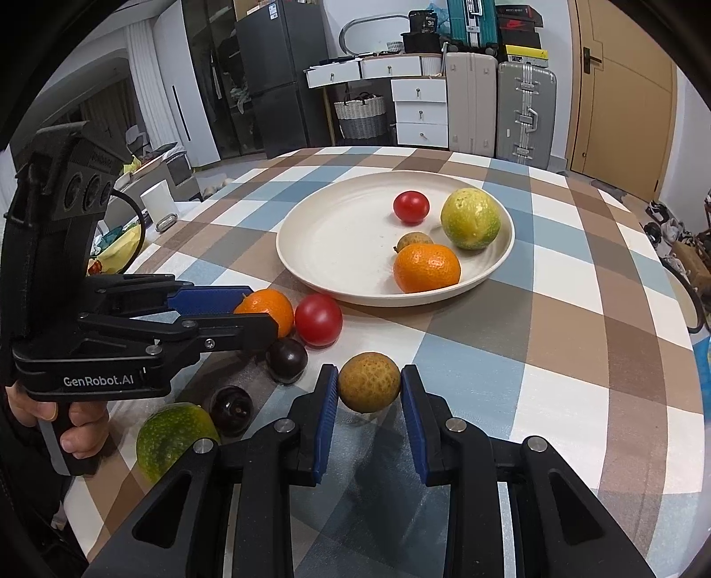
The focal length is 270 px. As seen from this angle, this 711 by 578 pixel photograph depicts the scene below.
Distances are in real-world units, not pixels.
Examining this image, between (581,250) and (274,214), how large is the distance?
34.2cm

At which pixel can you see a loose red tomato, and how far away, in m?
(319, 319), 0.149 m

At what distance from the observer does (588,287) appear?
0.168m

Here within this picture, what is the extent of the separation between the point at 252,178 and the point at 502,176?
0.432m

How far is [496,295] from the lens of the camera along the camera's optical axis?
6.96 inches

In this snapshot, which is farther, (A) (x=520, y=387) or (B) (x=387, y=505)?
(A) (x=520, y=387)

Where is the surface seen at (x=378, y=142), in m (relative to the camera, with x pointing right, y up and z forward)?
(0.075, 1.225, 1.776)

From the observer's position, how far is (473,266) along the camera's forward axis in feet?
0.629

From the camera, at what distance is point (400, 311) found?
17.7cm

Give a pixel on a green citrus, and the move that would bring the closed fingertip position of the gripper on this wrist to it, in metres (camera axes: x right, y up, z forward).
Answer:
(173, 436), offset (-0.093, -0.025, -0.036)

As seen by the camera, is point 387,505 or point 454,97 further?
point 454,97

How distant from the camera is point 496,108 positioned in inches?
47.76

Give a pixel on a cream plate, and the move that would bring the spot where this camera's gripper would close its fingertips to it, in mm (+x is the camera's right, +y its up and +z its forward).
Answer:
(337, 248), offset (-28, 87, 100)

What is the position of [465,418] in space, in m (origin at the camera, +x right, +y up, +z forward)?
(0.049, -0.056, 0.124)

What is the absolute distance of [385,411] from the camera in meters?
0.134

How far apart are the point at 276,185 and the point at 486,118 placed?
1.611m

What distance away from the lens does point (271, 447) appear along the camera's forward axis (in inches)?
2.60

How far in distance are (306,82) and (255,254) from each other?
223.4 centimetres

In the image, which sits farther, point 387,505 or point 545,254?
point 545,254

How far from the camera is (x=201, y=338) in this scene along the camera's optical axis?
0.350ft
